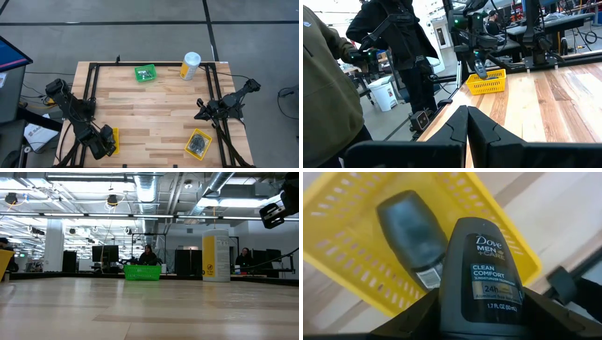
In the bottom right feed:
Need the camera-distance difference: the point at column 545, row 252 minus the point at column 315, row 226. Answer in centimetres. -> 10.1 cm
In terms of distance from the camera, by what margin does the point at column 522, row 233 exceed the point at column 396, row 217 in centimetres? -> 7.9 cm
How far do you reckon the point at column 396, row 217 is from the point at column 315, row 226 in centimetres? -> 5.7 cm
